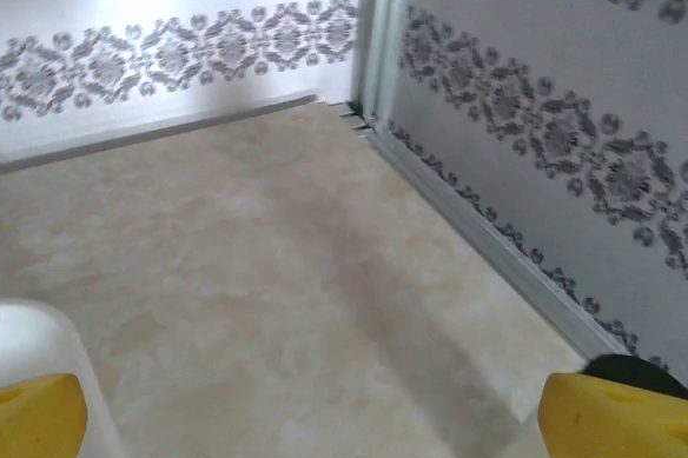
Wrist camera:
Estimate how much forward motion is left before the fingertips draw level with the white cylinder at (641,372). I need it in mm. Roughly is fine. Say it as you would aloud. sixty millimetres
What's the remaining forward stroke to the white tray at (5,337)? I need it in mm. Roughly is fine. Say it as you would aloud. one hundred eighteen millimetres
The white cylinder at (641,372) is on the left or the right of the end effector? right
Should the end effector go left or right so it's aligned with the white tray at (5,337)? left
